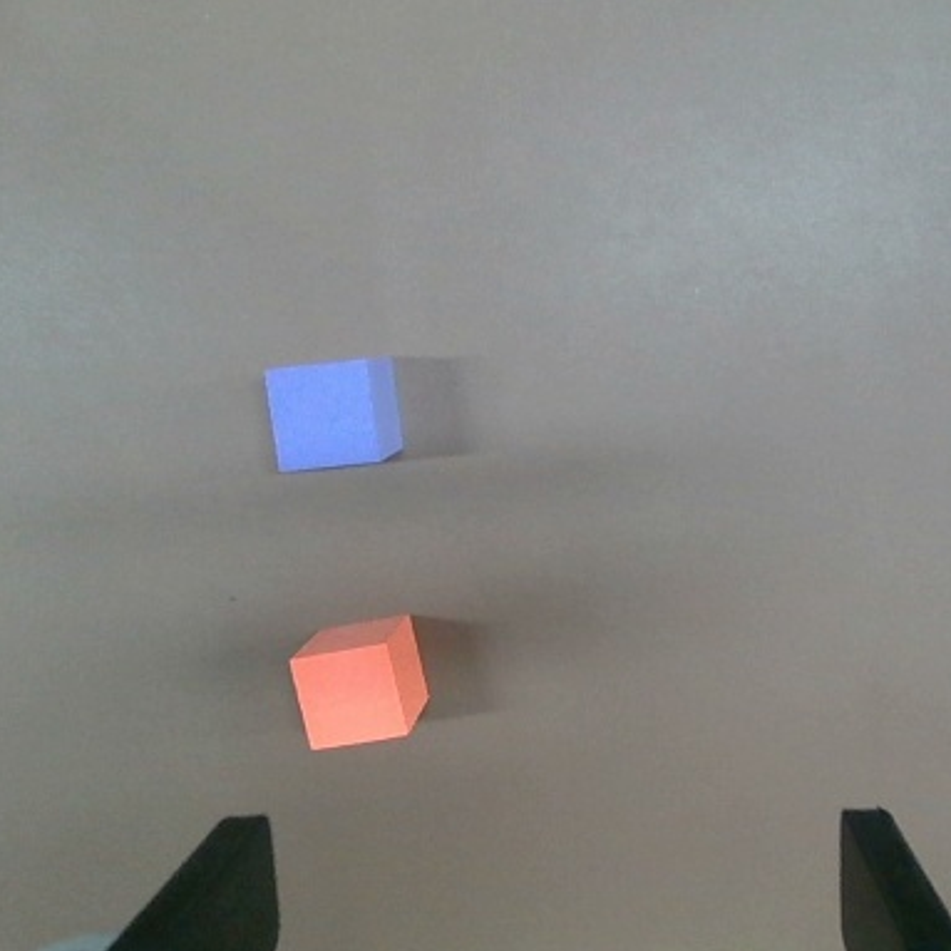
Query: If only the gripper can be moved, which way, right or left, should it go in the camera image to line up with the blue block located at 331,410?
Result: Left
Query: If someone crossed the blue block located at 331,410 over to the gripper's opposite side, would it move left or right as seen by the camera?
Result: Right
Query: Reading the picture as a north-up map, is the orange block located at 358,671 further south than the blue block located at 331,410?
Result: Yes
